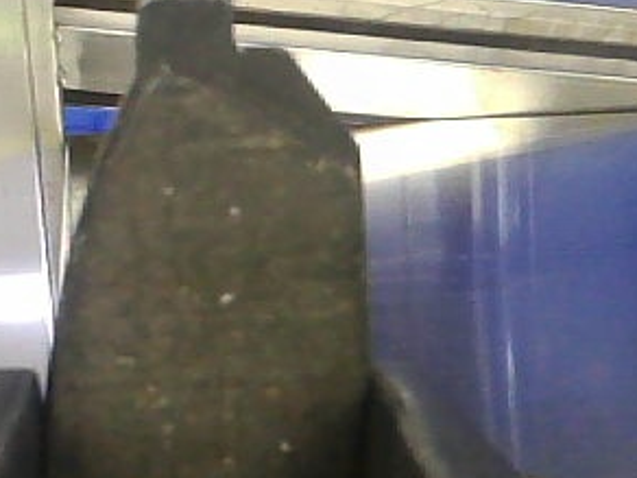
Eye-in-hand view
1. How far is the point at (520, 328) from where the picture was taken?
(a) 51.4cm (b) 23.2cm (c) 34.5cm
a
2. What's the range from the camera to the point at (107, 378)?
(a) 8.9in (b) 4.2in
b
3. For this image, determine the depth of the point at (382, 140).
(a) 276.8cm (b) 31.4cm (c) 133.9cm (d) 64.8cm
d
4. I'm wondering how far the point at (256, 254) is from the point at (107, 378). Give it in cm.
1.9cm.
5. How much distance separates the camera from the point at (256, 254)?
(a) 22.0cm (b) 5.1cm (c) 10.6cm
c
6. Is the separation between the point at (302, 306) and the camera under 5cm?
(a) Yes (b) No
b
